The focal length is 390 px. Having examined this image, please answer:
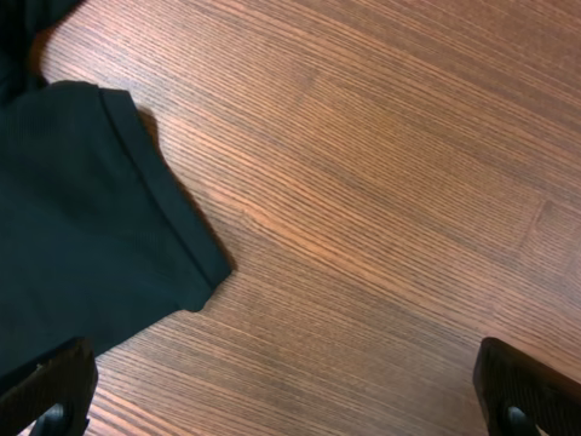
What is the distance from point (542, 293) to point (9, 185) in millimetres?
317

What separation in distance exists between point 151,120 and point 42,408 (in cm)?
17.9

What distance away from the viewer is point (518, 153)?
9.69 inches

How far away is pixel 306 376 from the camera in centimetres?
23.5

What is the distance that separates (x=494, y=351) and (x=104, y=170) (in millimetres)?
196

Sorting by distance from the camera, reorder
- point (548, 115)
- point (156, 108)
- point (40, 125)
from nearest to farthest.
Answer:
point (40, 125), point (156, 108), point (548, 115)

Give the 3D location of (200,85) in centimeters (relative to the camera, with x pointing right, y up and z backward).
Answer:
(-5.2, 7.7, -22.7)

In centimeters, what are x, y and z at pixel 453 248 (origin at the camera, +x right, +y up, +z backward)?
(10.0, -1.9, -24.2)

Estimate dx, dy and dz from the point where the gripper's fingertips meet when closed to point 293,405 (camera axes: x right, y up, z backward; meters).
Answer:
(0.003, -0.078, -0.139)

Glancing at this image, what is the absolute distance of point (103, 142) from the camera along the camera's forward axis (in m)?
0.21

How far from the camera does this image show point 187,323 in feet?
0.75

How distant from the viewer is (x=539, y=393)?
0.07 meters

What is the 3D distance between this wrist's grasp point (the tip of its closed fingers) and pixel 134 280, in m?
0.15

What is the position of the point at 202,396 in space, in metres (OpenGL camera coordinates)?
(-0.051, -0.105, -0.229)

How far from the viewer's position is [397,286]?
0.785 ft

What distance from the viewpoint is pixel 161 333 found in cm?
22.6

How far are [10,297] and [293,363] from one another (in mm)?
164

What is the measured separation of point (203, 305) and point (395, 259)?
11.6cm

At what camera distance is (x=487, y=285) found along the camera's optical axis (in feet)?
0.80

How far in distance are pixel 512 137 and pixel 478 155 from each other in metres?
0.03

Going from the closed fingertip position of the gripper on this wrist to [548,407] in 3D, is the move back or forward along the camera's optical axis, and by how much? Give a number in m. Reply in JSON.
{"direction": "back", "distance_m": 0.025}

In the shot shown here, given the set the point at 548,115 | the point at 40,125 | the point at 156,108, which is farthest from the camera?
the point at 548,115

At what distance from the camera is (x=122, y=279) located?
215 millimetres

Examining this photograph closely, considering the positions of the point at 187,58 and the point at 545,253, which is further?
the point at 545,253

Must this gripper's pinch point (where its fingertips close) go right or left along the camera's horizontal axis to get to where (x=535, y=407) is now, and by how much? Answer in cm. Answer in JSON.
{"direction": "right", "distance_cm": 4.8}

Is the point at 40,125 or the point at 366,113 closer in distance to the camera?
the point at 40,125
